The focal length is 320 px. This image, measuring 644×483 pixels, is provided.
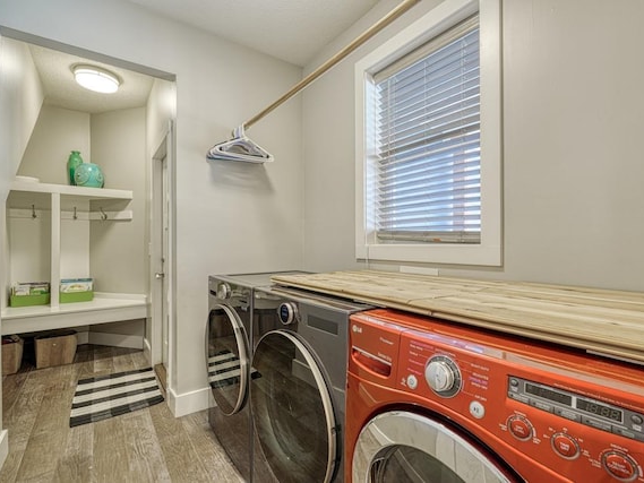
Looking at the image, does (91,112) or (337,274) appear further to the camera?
(91,112)

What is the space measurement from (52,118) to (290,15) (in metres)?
3.09

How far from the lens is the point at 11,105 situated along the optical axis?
200cm

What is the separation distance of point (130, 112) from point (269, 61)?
2.02m

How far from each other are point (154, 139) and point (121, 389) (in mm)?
2132

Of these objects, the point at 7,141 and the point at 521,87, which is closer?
the point at 521,87

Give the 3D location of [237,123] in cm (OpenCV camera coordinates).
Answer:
(-62, -85, 234)

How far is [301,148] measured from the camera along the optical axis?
2628 millimetres

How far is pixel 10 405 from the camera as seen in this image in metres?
2.23

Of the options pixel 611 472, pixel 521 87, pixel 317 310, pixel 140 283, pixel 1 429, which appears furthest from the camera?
pixel 140 283

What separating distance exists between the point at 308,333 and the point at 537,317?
2.10ft

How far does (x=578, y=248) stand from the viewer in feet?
3.87

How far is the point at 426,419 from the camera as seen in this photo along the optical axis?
2.27ft

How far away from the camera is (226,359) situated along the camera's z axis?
1.67 m

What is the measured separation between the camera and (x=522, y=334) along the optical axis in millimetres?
669

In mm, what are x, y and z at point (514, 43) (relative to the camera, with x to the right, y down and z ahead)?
(787, -812, 1349)

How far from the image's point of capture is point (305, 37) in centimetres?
227

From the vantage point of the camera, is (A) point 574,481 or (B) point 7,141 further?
(B) point 7,141

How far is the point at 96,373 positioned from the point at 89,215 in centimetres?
178

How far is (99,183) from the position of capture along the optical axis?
3413mm

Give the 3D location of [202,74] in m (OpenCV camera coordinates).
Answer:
(-0.82, -1.14, 2.19)

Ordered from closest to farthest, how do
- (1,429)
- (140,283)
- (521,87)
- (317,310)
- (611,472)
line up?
1. (611,472)
2. (317,310)
3. (521,87)
4. (1,429)
5. (140,283)

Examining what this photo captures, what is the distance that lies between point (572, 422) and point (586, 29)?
1323 mm
